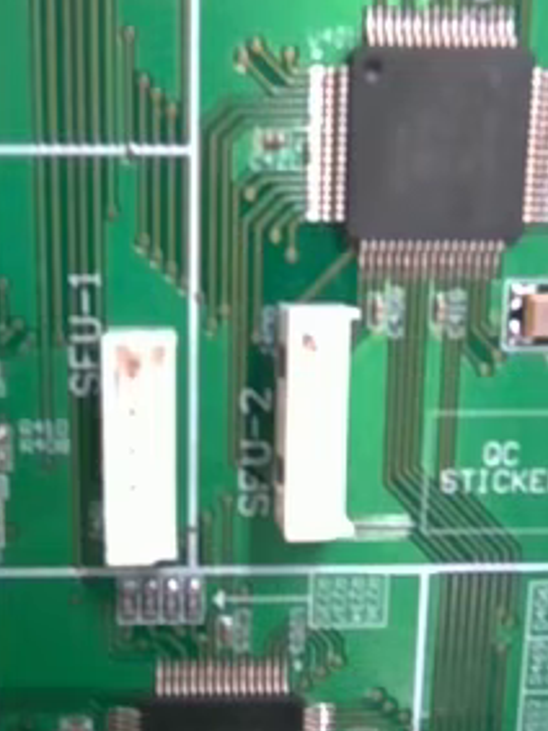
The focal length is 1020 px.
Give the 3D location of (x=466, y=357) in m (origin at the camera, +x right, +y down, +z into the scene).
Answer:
(0.011, 0.000, 0.059)

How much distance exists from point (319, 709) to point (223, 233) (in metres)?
0.03

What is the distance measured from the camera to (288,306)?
0.06m

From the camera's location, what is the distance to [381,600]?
0.06 meters

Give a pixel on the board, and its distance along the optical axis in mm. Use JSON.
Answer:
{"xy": [195, 401], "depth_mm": 57}

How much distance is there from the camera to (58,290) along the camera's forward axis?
0.181ft

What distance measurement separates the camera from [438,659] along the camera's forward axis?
6.0cm

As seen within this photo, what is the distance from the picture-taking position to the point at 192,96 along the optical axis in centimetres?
5.5

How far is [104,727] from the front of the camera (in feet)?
0.19

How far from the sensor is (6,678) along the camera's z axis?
0.06 metres

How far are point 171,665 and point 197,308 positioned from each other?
0.068 ft

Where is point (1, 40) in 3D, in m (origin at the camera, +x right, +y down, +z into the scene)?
(-0.014, -0.017, 0.054)

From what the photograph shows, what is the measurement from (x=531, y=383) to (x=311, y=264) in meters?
0.01

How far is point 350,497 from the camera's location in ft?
0.19
